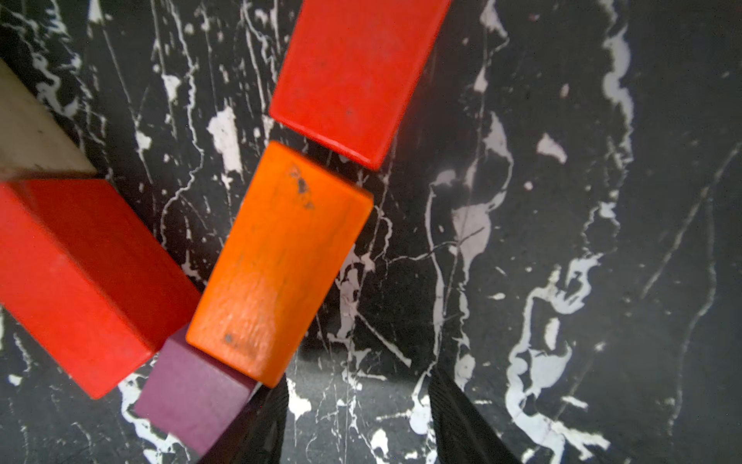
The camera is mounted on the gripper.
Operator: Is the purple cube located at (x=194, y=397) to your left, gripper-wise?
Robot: yes
